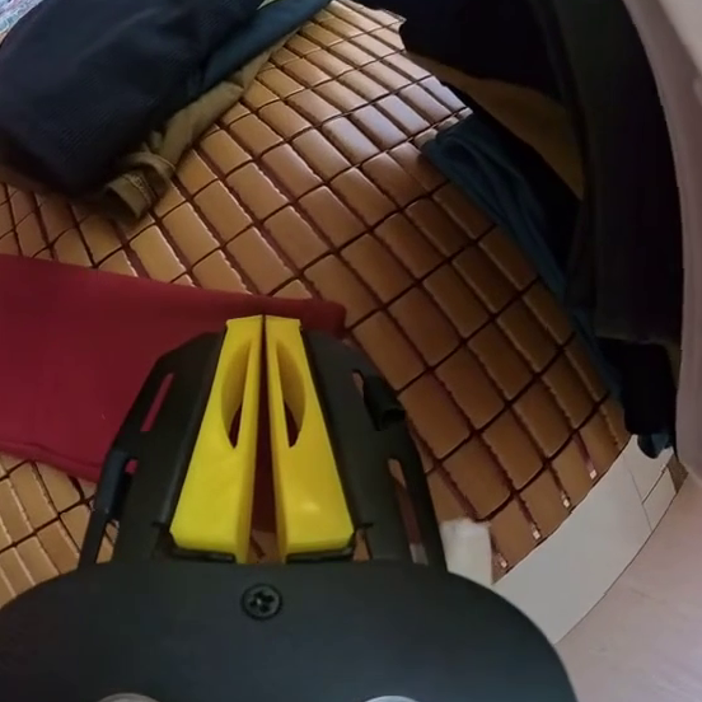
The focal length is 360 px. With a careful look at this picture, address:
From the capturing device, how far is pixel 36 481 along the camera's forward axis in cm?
14.0

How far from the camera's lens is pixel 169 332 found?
0.527 feet

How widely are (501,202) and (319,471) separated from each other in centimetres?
16.8

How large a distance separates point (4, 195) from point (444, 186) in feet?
1.02

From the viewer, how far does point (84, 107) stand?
0.380ft

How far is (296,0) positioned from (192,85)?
0.12 metres

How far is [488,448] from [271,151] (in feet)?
0.65

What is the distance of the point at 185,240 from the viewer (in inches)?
6.72

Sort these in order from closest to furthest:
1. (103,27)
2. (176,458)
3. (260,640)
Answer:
(260,640) → (176,458) → (103,27)

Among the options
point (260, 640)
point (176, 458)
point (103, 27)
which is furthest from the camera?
point (103, 27)

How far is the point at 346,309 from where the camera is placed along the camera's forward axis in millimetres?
173

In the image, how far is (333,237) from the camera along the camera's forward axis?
0.18 m

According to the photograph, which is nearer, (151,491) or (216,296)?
(151,491)

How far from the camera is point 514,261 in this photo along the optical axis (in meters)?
0.19

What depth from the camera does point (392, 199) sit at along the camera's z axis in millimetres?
188

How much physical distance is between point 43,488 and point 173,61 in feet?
0.82

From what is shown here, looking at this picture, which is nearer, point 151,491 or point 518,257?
point 151,491

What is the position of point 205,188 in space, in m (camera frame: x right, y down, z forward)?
(-0.080, -0.092, 0.178)

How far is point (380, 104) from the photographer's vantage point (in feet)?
0.67

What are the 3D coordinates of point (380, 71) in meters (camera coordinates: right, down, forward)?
(0.032, -0.195, 0.210)

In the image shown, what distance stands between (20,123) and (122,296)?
0.11m

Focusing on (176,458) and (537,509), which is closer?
(176,458)

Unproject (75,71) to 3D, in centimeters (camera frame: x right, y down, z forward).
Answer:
(-13.1, -14.3, 10.9)
